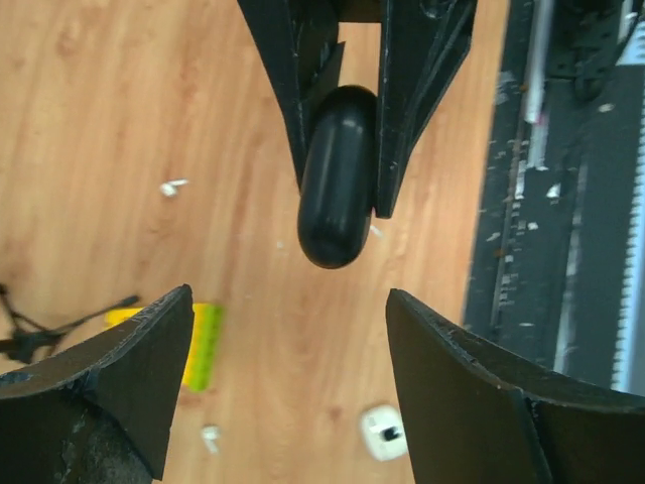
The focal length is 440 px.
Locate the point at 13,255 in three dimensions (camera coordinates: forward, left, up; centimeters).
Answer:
(53.2, 39.9, -1.7)

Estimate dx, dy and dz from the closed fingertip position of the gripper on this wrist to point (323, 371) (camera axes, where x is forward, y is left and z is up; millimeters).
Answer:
(336, -11, -125)

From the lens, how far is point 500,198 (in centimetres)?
49.3

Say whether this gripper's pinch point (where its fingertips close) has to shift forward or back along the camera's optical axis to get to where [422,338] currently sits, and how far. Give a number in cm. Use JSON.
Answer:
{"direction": "back", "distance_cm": 3.8}

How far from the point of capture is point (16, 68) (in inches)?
22.16

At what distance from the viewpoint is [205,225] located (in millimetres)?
516

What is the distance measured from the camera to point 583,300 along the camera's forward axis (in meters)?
0.469

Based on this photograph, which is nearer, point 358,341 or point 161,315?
point 161,315

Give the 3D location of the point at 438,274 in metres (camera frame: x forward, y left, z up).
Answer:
(0.487, -0.126, -0.036)

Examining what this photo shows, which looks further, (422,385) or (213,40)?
(213,40)

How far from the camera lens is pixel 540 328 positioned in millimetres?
471

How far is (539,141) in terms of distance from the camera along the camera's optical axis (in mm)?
494

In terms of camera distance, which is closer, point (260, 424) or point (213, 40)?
point (260, 424)

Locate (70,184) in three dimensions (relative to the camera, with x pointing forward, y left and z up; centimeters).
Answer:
(53.7, 32.5, 7.5)

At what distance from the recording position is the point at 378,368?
1.577ft

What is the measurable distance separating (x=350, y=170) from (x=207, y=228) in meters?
0.396

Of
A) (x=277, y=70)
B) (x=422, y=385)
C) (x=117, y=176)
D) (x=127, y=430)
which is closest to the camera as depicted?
(x=127, y=430)

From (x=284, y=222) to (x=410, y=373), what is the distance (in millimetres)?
399

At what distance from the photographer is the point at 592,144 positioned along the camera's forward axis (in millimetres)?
486

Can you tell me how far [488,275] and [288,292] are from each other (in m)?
0.220

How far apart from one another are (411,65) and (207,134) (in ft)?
1.439

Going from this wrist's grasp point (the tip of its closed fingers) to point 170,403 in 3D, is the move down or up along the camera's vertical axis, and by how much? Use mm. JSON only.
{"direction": "down", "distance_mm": 27}

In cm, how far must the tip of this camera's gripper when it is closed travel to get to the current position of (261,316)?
36.0

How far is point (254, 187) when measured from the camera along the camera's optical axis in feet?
1.692

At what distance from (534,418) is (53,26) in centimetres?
71.4

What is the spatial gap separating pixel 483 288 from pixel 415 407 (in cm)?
39.8

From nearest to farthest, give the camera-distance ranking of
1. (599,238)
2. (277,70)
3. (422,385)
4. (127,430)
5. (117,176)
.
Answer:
(127,430)
(422,385)
(277,70)
(599,238)
(117,176)
